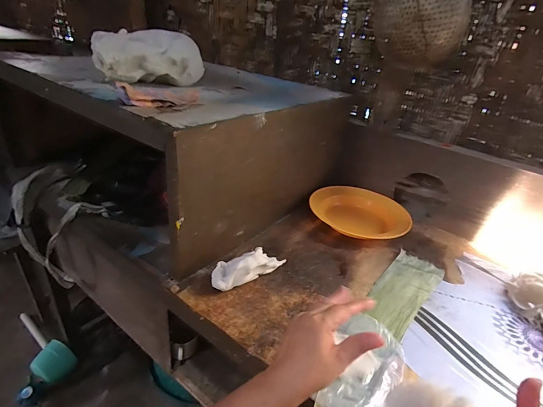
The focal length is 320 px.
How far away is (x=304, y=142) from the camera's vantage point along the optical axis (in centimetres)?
64.8

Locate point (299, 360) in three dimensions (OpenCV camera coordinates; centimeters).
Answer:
(2.7, 15.1, 29.4)

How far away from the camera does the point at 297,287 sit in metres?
0.520

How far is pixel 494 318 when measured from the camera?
504 millimetres

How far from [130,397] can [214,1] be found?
53.29 inches

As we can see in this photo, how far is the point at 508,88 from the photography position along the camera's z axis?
76.4 cm

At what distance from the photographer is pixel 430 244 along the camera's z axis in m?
0.668

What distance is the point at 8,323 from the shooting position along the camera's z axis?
3.992ft

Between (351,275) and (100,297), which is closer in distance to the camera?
(351,275)

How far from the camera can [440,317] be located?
493 mm

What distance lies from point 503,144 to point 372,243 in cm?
44.7

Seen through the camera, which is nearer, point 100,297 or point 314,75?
point 100,297

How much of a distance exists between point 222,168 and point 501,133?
28.31 inches

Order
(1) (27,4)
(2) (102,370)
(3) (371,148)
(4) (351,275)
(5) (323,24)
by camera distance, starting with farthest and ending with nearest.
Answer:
(1) (27,4) → (2) (102,370) → (5) (323,24) → (3) (371,148) → (4) (351,275)

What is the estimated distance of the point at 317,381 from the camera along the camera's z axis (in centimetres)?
28.9

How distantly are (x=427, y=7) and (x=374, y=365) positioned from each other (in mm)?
634

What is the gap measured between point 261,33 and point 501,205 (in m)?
0.843

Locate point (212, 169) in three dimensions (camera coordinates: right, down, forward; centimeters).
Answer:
(-8.2, -4.5, 44.8)

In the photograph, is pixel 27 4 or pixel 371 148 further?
pixel 27 4

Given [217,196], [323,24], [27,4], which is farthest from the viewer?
[27,4]

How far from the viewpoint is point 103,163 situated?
76.7 centimetres

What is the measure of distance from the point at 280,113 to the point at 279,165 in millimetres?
101

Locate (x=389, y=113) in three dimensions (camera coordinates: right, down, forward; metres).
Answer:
(0.288, -0.214, 0.799)
